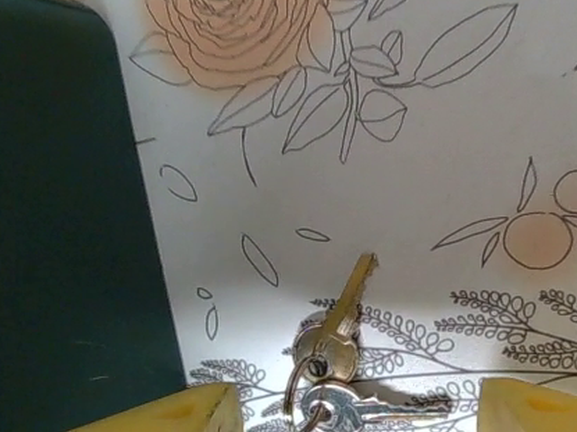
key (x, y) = (338, 324)
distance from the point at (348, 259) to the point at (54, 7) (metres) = 0.076
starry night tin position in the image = can't see any starry night tin
